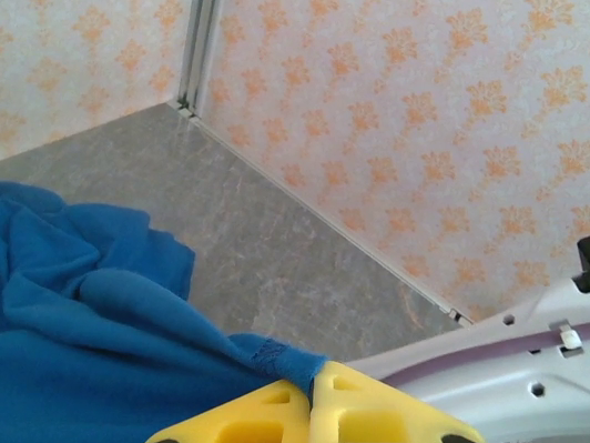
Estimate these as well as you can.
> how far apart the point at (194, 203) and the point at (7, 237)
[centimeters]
24.7 cm
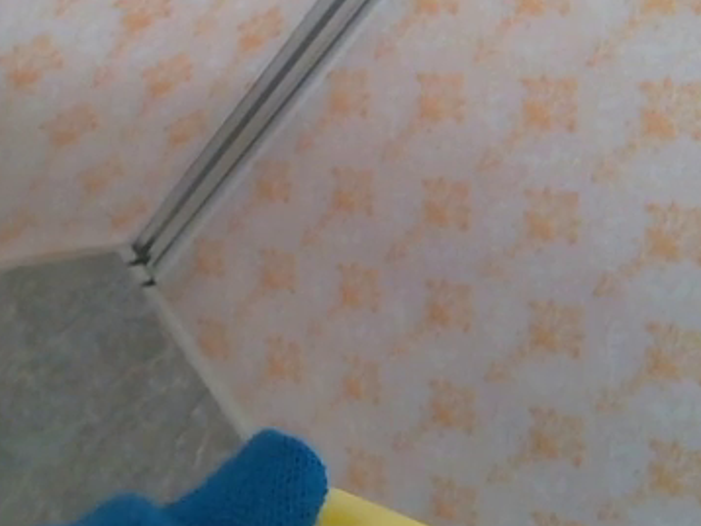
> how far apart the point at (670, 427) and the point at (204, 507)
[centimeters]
62.6 cm
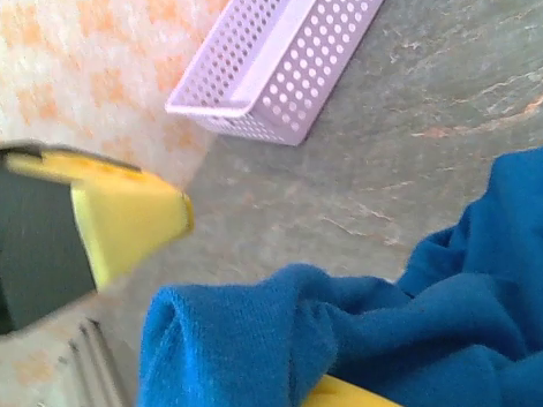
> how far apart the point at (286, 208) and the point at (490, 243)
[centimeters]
25.8 cm
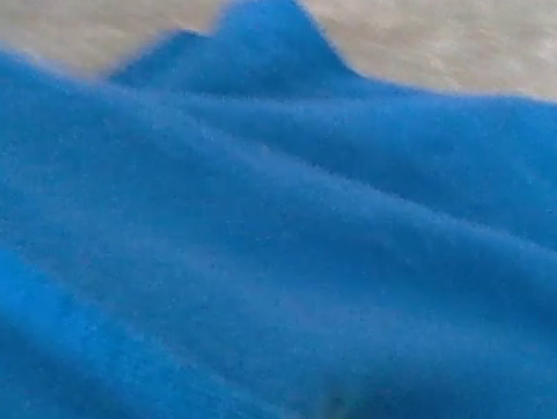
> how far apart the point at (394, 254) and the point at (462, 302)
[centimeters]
2.6 cm
